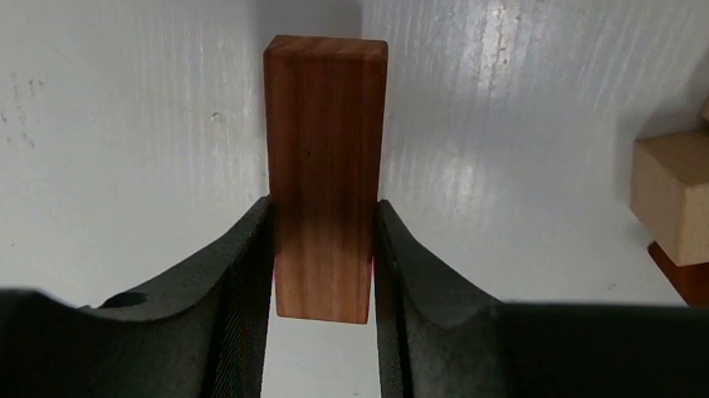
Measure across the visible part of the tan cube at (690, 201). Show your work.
Actual size ≈ 4.1 cm
Edges: (690, 132), (690, 264)
Size in the image = 264 - 132 = 132 px
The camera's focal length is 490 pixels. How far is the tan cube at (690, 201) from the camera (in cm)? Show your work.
Distance = focal length * actual size / size in the image = 490 * 4.1 / 132 = 15.2 cm
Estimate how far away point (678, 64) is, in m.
0.15
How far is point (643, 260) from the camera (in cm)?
18.5
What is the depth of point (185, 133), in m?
0.16
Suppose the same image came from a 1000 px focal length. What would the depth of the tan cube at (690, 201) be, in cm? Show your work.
Distance = focal length * actual size / size in the image = 1000 * 4.1 / 132 = 31.1 cm
